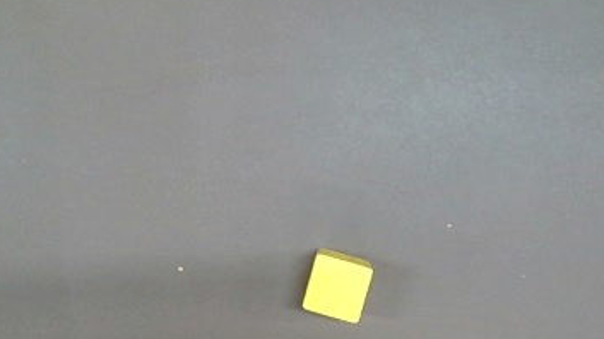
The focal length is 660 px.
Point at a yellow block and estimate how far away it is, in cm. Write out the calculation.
Location: (336, 286)
Opposite edges: (329, 317), (346, 254)
Span in pixels = √((346 - 329)² + (317 - 254)²) = 65 px
True span ≈ 5.5 cm
Depth = focal length × true span / span in pixels = 660 × 5.5 / 65 = 55.8 cm
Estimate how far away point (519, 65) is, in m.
0.568
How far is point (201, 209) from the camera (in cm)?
59.9
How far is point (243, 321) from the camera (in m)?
0.613
